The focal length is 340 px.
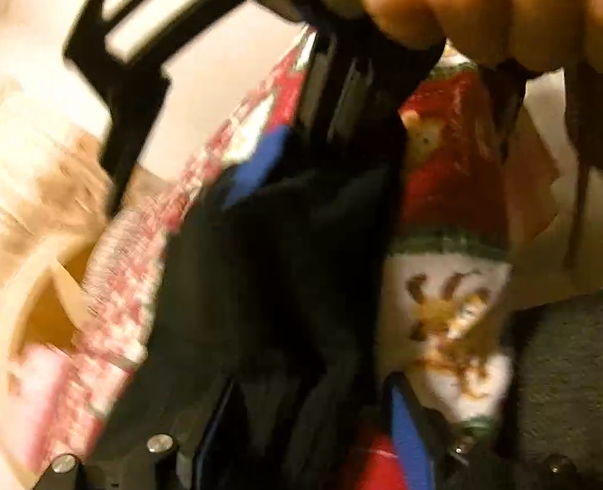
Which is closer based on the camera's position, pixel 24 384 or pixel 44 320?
pixel 24 384

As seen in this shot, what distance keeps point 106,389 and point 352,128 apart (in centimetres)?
50.4

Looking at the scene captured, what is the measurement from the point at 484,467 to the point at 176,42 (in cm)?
14.0

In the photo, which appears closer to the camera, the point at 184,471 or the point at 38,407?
the point at 184,471

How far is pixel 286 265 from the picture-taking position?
119 mm

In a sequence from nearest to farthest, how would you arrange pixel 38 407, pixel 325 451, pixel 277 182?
pixel 325 451 < pixel 277 182 < pixel 38 407

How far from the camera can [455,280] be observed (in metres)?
0.112

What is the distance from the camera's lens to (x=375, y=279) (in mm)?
131

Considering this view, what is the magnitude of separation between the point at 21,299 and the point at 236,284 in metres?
1.919

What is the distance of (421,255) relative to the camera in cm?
12.4

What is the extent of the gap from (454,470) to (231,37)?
170.0cm

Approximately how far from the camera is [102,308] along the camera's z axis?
100.8cm

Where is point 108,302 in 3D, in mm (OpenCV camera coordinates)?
(-599, 160, 923)

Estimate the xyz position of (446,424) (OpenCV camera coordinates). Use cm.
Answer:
(4.0, 4.8, 7.8)

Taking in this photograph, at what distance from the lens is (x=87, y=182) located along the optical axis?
1694 millimetres

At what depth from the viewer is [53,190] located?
1.579m

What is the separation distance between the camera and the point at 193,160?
107.2 centimetres
